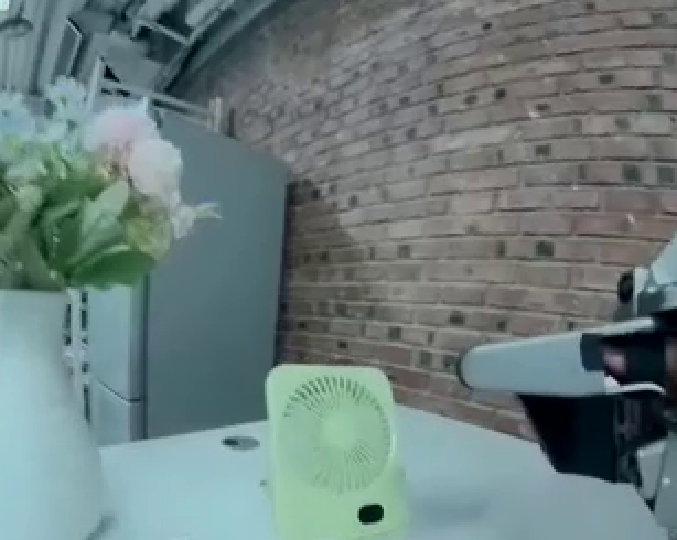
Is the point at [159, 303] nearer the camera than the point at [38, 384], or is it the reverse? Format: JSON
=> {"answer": "point at [38, 384]"}
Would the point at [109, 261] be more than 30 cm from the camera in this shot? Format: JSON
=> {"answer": false}
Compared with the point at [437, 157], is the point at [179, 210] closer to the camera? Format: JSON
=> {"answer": true}
